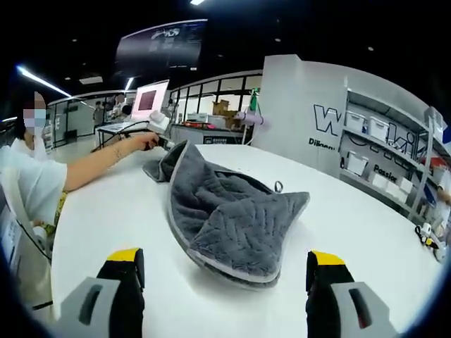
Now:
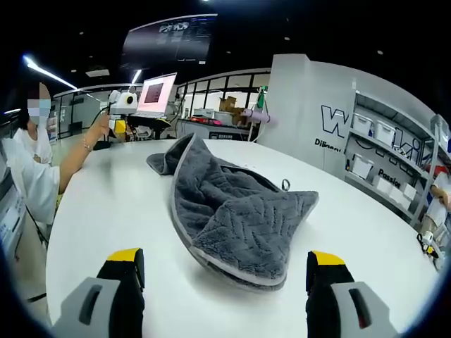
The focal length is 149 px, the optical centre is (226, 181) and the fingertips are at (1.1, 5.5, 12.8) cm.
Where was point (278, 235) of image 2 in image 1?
[270, 235]
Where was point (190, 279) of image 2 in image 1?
[188, 279]
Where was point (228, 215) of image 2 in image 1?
[221, 219]
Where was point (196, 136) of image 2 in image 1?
[189, 144]
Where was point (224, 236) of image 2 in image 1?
[218, 238]
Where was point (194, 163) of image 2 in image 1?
[189, 169]
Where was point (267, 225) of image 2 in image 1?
[259, 227]
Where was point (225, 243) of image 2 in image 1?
[219, 245]
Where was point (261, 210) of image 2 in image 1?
[253, 212]
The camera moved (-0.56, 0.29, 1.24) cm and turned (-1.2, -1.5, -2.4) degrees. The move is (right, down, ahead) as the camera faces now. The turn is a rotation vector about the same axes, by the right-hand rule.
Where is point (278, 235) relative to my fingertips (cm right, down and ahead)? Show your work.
Match in image 1: (270, 235)
Lens distortion: small
With the camera's turn undone = (270, 235) rotated by (1.2, 1.5, 2.4) degrees = (272, 234)
Parallax in x = 272 − 278 = -6 px, too small to triangulate
Depth by eye ≈ 17.6 cm
Right of the camera ≈ 6.8 cm
Down from the camera ≈ 7.0 cm
From the fingertips = (right, down, depth) − fingertips = (6.8, 7.0, 17.6) − (1.1, 5.5, 12.8) = (5.7, 1.5, 4.8) cm
Between the fingers? no
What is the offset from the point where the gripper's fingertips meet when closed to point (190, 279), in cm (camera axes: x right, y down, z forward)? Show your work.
Match in image 1: (188, 279)
Lens distortion: too large to triangulate
Depth by eye ≈ 13.9 cm
Right of the camera ≈ -4.0 cm
Down from the camera ≈ 11.1 cm
From the fingertips = (right, down, depth) − fingertips = (-4.0, 11.1, 13.9) − (1.1, 5.5, 12.8) = (-5.1, 5.6, 1.1) cm
Between the fingers? no
